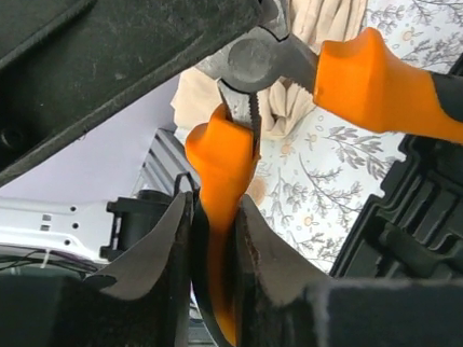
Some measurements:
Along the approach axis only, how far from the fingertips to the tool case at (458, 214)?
About 2.8 in.
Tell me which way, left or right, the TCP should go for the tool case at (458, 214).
Right, I think.
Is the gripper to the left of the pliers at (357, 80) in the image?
yes
